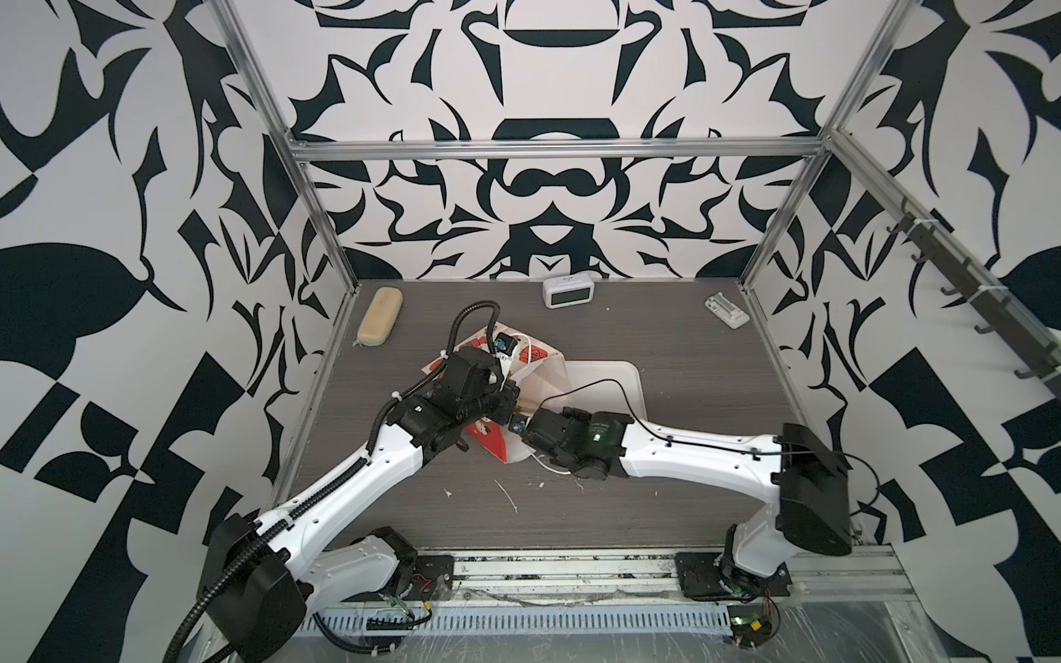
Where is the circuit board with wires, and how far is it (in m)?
(752, 625), 0.710 m
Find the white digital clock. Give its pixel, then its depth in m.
(565, 291), 1.130 m
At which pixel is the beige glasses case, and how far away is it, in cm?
(378, 320), 110.3 cm
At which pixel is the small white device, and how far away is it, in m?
(721, 305), 1.162 m
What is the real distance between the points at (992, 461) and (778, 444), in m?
0.432
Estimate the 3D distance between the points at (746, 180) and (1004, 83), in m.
0.453
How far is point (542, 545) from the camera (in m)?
0.789
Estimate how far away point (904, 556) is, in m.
0.769
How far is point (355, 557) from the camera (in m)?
0.571
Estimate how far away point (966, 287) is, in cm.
61.1
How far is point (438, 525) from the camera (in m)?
0.823
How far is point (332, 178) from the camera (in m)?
1.030
